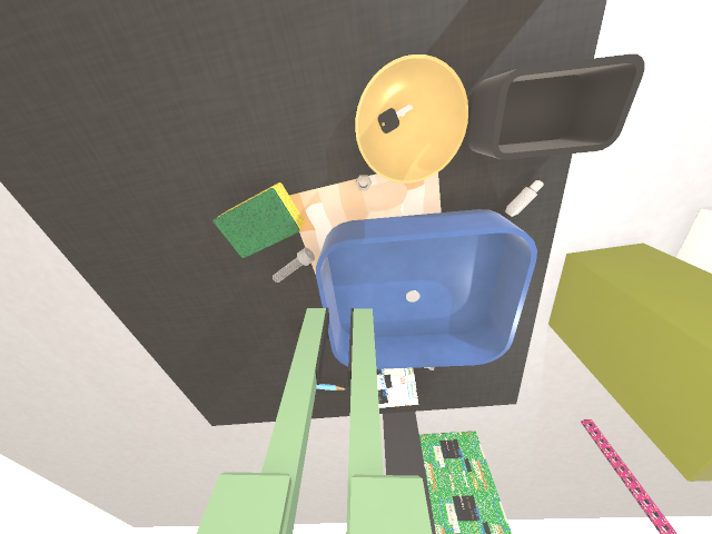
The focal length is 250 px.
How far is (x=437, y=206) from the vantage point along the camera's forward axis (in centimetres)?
36.0

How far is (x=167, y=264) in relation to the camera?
42.6cm

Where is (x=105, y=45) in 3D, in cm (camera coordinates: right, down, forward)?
(-28.0, -24.8, 28.1)

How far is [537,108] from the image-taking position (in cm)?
29.5

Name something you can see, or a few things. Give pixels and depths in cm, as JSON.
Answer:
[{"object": "sponge", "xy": [260, 220], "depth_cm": 34.0}, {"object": "key", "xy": [392, 118], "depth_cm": 30.0}, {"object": "nut", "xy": [361, 187], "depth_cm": 34.1}, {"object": "bolt", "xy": [302, 259], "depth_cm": 38.4}, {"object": "bowl", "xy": [419, 126], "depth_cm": 30.7}, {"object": "bin", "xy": [445, 278], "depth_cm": 41.8}]

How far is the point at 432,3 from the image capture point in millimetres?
256

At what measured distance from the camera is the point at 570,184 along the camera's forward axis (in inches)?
45.21

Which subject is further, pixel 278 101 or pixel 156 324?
pixel 156 324

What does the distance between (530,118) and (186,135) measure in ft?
1.402

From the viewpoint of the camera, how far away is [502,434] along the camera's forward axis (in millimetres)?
2232

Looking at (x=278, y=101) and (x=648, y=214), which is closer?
(x=278, y=101)

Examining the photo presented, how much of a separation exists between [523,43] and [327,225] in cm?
30.4

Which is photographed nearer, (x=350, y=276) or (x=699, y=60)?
(x=350, y=276)

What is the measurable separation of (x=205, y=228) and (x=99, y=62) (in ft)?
0.693

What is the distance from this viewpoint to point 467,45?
271 millimetres

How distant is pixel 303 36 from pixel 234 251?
29.9cm

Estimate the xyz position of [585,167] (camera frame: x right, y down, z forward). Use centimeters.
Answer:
(101.4, -43.9, 111.1)

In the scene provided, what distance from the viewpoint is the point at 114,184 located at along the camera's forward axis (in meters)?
0.360
